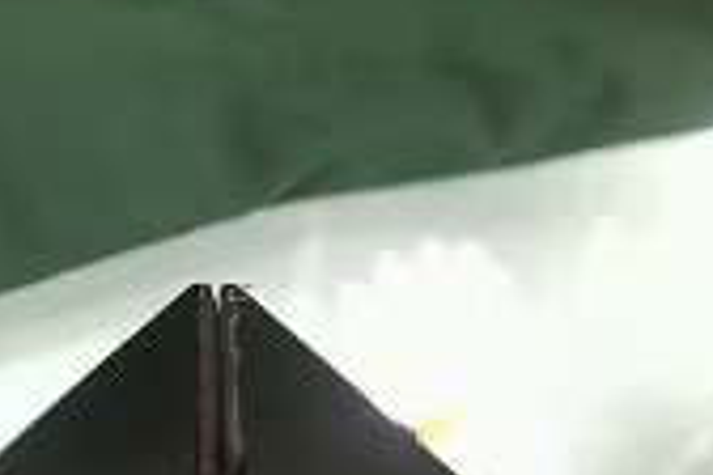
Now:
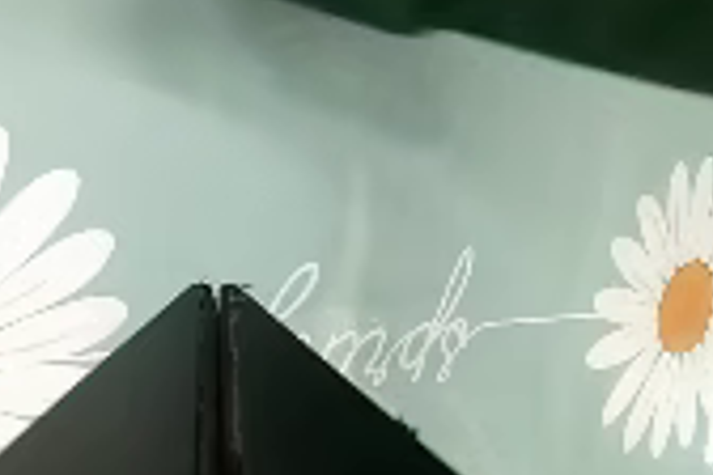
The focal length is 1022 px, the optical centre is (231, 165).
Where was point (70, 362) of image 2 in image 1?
out of view
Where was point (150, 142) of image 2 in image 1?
out of view
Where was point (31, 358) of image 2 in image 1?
out of view
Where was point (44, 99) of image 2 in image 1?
out of view
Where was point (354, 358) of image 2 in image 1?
out of view
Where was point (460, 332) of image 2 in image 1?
out of view
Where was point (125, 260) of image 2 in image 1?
out of view
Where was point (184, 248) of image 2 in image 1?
out of view
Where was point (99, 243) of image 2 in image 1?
out of view
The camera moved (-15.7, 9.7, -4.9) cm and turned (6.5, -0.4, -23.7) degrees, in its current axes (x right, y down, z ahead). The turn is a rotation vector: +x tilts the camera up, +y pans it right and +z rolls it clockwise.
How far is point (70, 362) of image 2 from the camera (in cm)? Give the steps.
Same point in image 1: out of view, so can't triangulate
Depth by eye ≈ 25.8 cm
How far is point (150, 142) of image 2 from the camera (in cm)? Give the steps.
Same point in image 1: out of view, so can't triangulate
Depth by eye ≈ 26.2 cm
